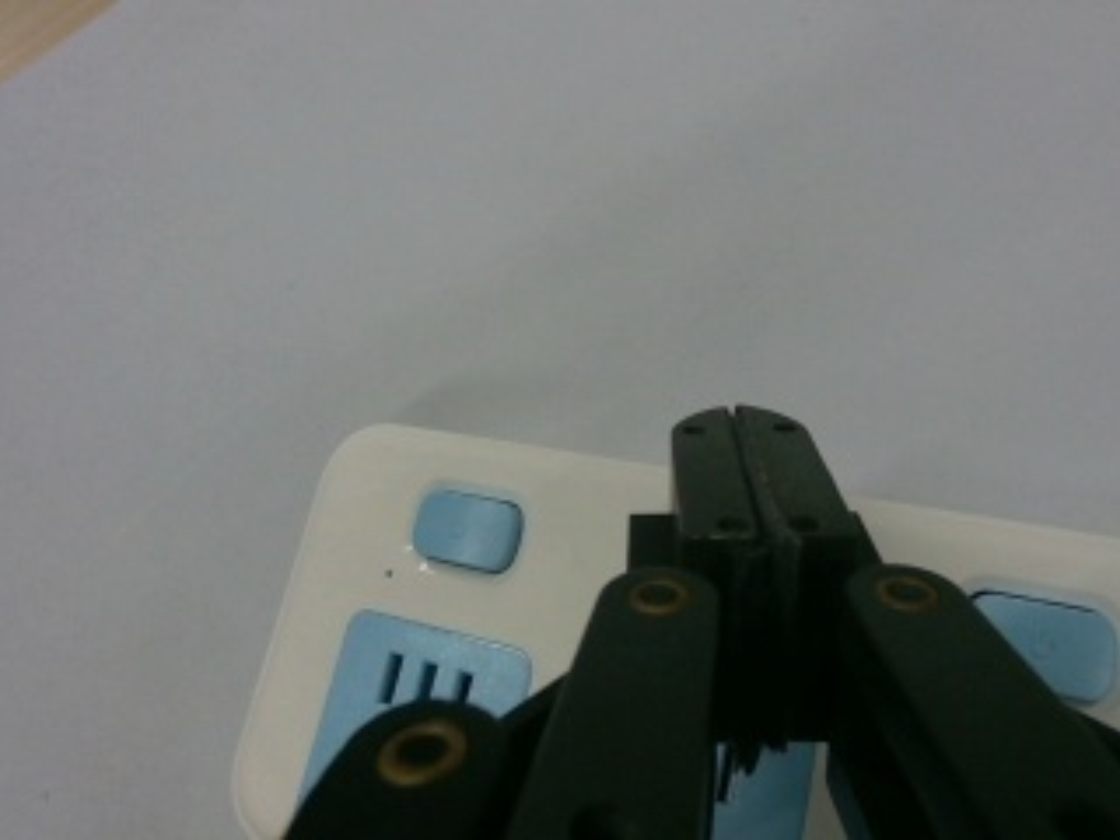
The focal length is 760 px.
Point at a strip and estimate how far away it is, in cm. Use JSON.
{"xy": [386, 509], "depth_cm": 12.9}
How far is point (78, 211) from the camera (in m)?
0.217
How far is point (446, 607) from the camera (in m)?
0.121
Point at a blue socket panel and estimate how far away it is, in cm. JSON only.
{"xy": [428, 673], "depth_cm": 11.9}
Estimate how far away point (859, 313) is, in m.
0.149
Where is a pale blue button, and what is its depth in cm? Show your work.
Position in the image: (467, 530)
Edges: (459, 564), (475, 492)
Size in the image = sqrt((475 - 459)**2 + (564 - 492)**2) = 74 px
True size ~ 1.2 cm
Depth = focal length * true size / size in the image = 760 * 1.2 / 74 = 12.3 cm
